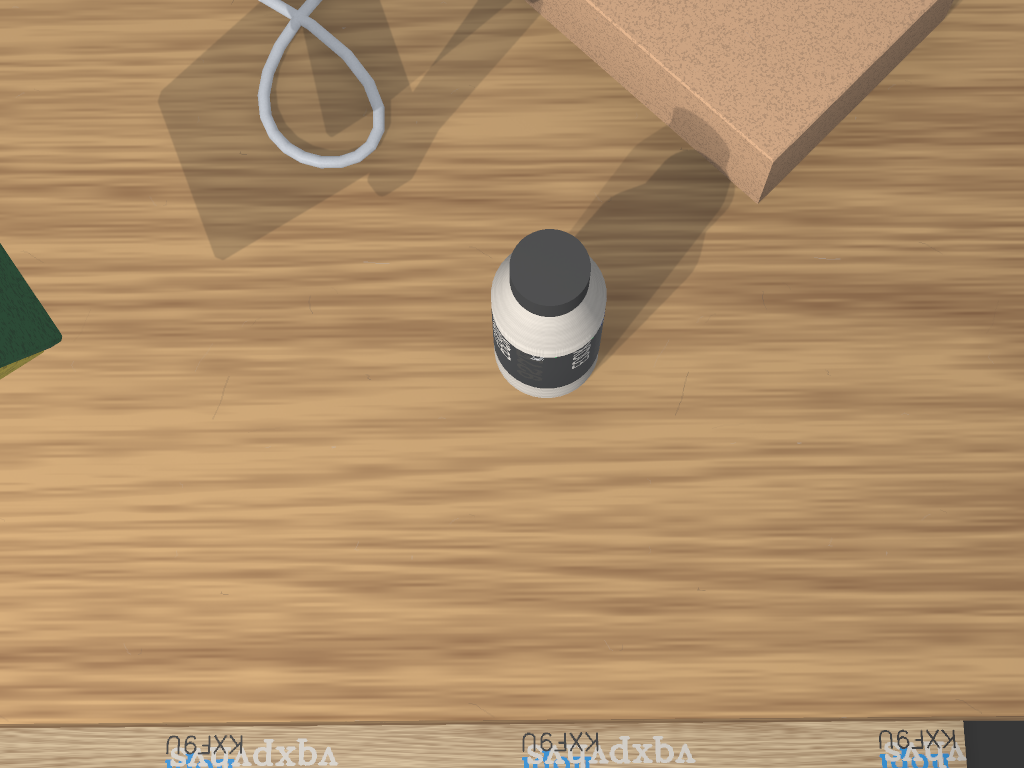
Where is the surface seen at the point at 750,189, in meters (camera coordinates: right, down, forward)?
(0.103, -0.084, 0.689)

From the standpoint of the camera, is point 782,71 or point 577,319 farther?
point 782,71

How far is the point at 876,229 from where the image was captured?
2.270ft

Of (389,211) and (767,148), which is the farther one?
(389,211)

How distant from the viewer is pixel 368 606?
0.649 m

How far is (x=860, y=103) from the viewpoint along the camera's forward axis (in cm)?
70.8

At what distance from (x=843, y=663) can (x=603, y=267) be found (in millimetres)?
194

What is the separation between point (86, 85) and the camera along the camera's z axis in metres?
0.714

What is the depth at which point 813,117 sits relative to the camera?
656 mm

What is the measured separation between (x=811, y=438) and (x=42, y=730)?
3.527 feet

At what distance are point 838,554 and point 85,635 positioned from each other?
1.017 ft

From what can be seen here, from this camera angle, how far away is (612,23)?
26.35 inches

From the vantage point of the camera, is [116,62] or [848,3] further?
[116,62]

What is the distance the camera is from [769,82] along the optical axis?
2.167 ft

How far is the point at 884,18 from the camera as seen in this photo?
0.668 metres

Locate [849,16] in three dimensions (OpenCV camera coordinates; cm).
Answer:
(14.2, -15.5, 66.8)

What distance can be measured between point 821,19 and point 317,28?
223 mm
